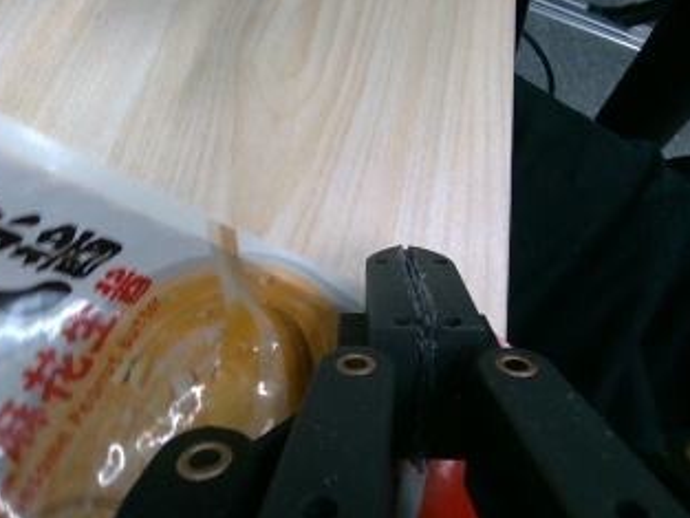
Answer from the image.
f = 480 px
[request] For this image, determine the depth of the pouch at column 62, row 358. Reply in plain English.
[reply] The camera sees the pouch at column 62, row 358 at a depth of 83 mm.
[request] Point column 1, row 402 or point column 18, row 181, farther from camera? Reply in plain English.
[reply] Between point column 1, row 402 and point column 18, row 181, the greater distance from the camera belongs to point column 18, row 181.
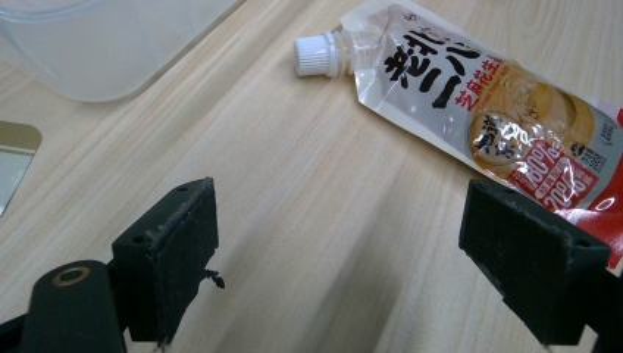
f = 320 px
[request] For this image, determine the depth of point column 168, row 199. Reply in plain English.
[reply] The camera sees point column 168, row 199 at a depth of 79 mm.
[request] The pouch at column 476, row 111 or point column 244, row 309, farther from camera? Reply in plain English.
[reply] Between the pouch at column 476, row 111 and point column 244, row 309, the greater distance from the camera belongs to the pouch at column 476, row 111.
